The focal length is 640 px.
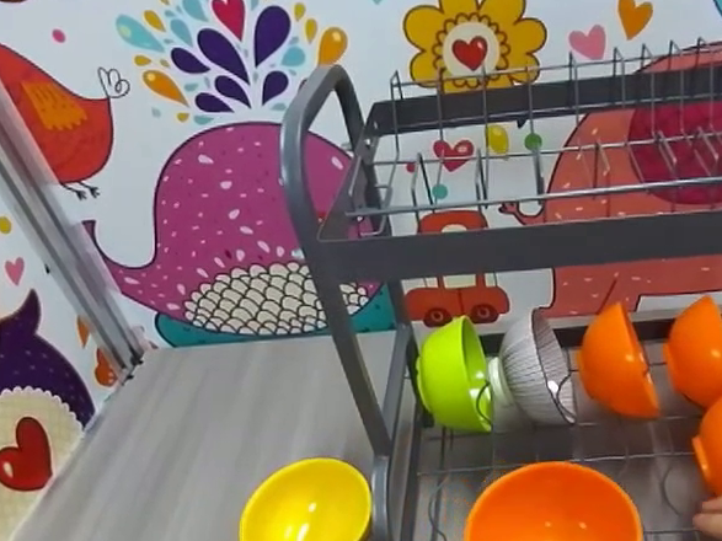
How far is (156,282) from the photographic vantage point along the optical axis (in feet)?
2.996

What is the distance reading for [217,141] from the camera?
2.576 ft

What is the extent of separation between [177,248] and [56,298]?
16.0 centimetres

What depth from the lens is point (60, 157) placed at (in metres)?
0.835

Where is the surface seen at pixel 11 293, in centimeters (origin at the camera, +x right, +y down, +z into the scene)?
(-39.1, 3.0, 82.8)

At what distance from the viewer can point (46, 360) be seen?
86.1cm

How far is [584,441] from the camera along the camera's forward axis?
0.614 meters

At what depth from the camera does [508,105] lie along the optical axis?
0.694 metres

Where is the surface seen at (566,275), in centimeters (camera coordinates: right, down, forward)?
(26.2, 0.5, 79.1)

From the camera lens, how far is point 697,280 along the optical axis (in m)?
0.757

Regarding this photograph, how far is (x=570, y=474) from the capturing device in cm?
41.8

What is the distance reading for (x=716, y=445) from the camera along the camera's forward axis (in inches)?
17.34

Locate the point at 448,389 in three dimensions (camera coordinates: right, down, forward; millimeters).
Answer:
(77, 104, 557)
